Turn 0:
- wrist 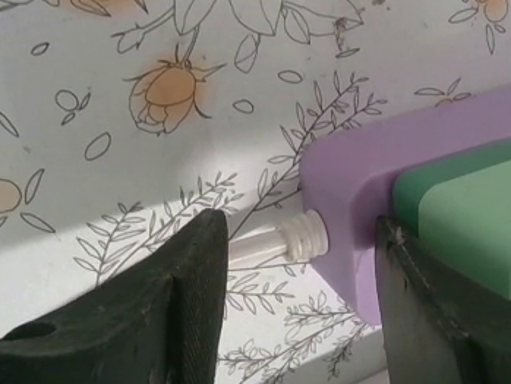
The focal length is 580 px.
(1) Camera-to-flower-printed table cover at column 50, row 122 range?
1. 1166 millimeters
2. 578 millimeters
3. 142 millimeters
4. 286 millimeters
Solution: 3. 142 millimeters
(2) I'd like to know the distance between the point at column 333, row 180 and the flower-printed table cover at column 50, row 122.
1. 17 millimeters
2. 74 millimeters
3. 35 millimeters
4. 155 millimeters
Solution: 2. 74 millimeters
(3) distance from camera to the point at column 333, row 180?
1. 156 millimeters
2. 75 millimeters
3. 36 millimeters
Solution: 1. 156 millimeters
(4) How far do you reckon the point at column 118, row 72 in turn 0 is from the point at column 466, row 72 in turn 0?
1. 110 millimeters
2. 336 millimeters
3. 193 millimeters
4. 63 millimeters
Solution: 1. 110 millimeters
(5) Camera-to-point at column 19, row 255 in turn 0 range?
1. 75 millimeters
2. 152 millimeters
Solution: 2. 152 millimeters
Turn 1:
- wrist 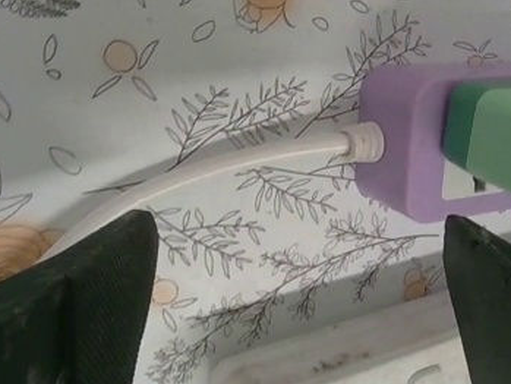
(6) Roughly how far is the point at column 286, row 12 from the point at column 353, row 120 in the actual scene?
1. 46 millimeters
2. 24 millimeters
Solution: 1. 46 millimeters
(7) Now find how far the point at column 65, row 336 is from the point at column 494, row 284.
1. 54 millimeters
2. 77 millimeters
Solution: 2. 77 millimeters
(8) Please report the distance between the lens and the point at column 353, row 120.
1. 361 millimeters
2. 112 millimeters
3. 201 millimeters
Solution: 3. 201 millimeters
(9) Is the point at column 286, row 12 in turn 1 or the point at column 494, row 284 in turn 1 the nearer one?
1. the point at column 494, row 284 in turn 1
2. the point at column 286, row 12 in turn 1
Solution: 1. the point at column 494, row 284 in turn 1
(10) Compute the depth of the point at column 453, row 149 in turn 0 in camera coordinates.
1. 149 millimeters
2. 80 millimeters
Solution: 1. 149 millimeters
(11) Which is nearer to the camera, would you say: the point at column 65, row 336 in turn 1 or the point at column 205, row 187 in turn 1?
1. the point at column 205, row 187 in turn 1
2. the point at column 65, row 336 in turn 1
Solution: 2. the point at column 65, row 336 in turn 1
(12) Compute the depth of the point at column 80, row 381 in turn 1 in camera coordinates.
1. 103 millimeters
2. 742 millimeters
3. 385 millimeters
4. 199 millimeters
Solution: 1. 103 millimeters
